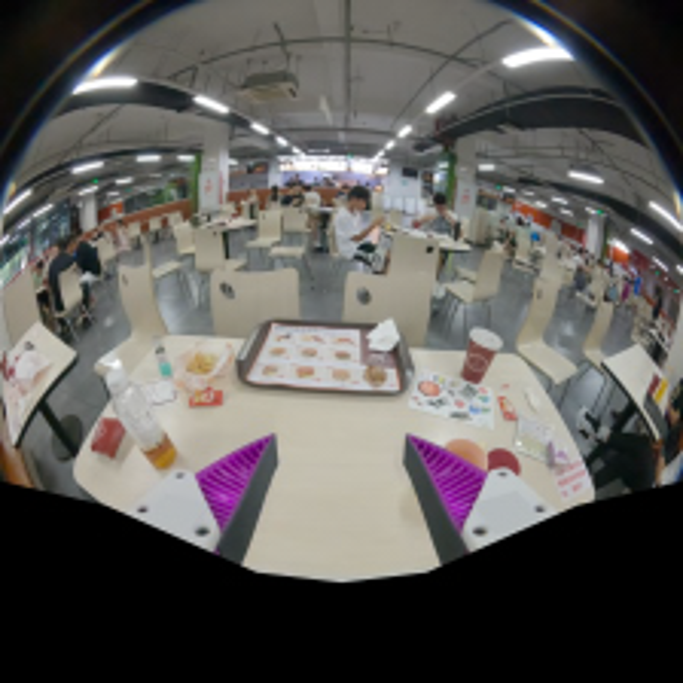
Could you estimate how far the tall brownish cup at pixel (480, 355) is from the camera? Roughly is fine.
592 millimetres

What's the 3D distance the small bowl at pixel (205, 385) to the table at pixel (321, 458)? Roughly is fine.
315 millimetres

What is the direct line distance between the spot at pixel (519, 306) and the dark-rimmed tray at pixel (321, 358)? Roughly is fine.
3851 millimetres

Straight-line distance, the spot at pixel (379, 230) to the tall brownish cup at pixel (480, 355)? Roughly is fine.
2363 millimetres

Which has the larger distance to the camera, the spot at pixel (519, 306) or the table at pixel (321, 458)?
the spot at pixel (519, 306)

Depth to the dark-rimmed tray at pixel (321, 358), please. Roughly is fine.
688 millimetres

Distance of the small bowl at pixel (205, 385) from the lens? Roughly is fine.
551 millimetres

